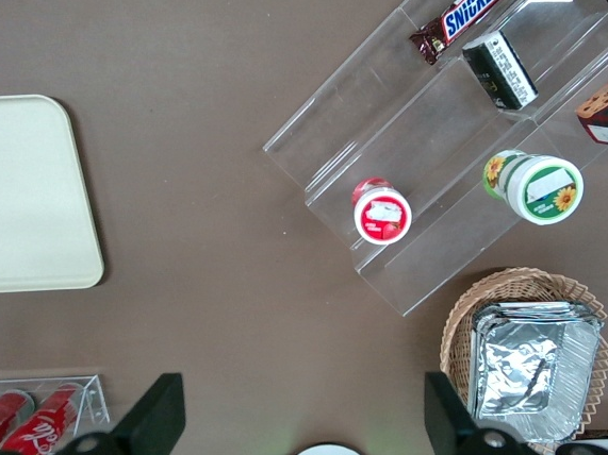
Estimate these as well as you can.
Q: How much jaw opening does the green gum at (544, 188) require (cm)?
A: 5
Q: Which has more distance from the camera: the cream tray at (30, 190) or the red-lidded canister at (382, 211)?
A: cream tray
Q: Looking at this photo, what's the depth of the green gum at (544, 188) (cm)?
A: 33
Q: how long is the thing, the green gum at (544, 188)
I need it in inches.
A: 4
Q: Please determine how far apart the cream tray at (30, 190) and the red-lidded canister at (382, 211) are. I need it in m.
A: 0.49
